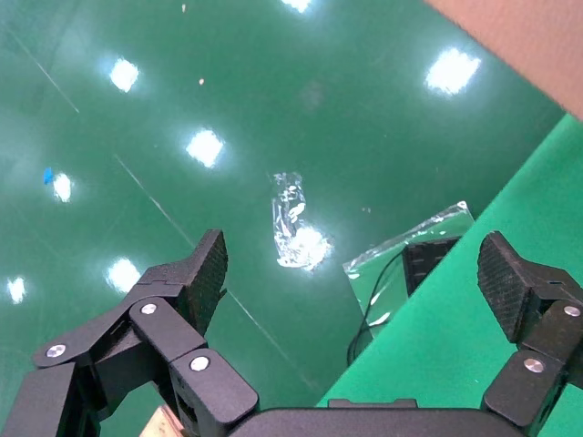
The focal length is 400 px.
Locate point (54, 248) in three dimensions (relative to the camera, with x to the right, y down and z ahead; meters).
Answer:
(-0.333, 0.043, 0.589)

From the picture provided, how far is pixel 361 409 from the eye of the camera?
0.073m

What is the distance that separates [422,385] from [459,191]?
0.139 metres

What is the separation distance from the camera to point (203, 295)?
13.4cm

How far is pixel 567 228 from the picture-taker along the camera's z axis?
221 mm

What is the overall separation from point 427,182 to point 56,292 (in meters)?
0.519

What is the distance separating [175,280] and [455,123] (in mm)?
250

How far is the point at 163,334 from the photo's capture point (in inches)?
3.88

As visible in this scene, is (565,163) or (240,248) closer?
(565,163)

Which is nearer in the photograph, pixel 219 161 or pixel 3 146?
pixel 219 161

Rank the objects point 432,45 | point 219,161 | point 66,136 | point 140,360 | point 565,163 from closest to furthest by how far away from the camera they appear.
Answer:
point 140,360 → point 565,163 → point 432,45 → point 219,161 → point 66,136

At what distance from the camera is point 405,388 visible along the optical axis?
25.1 cm

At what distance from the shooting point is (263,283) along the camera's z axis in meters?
0.373

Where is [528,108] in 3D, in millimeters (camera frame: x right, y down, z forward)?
(167, -78, 264)

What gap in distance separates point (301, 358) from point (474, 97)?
253mm

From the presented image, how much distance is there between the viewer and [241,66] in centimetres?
43.3

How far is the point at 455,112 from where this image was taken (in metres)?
0.294

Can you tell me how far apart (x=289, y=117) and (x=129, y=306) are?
0.988ft

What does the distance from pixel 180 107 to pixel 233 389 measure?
447 millimetres

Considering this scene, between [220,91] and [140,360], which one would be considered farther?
[220,91]

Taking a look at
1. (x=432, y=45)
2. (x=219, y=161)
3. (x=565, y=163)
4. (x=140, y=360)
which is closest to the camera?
(x=140, y=360)

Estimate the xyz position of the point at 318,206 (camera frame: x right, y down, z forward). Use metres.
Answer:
(0.025, -0.011, 0.352)

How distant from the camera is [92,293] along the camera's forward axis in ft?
1.718
